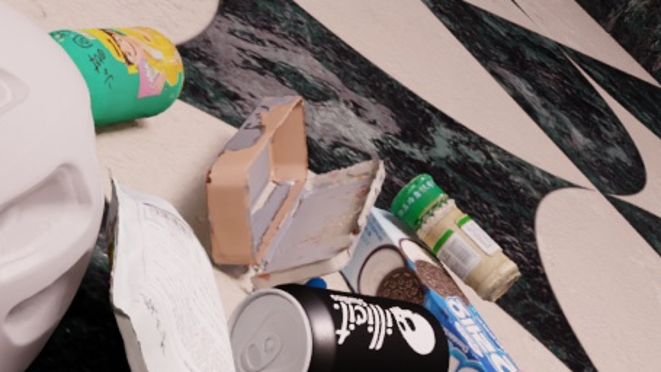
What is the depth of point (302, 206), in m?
0.94
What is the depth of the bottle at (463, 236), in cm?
102.7
